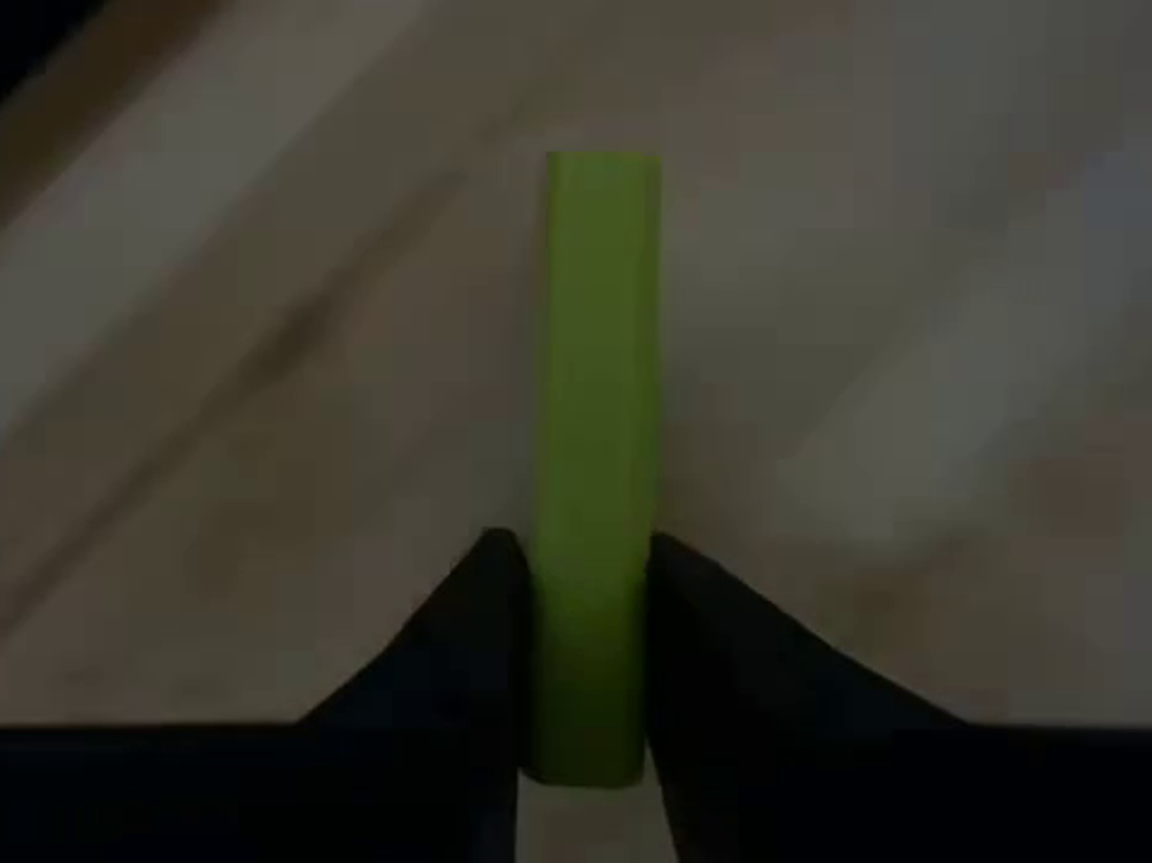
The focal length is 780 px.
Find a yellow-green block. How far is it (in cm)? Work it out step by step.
Location: (597, 457)
Opposite edges: (578, 787), (611, 153)
Span in pixels = sqrt((611 - 578)^2 + (787 - 153)^2) = 635 px
Real span ≈ 7.3 cm
Depth = focal length * real span / span in pixels = 780 * 7.3 / 635 = 9.0 cm
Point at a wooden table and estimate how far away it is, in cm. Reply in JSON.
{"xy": [987, 359], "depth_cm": 11.7}
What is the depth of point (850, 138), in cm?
12.0
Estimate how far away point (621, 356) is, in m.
0.090
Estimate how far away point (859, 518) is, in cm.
11.6
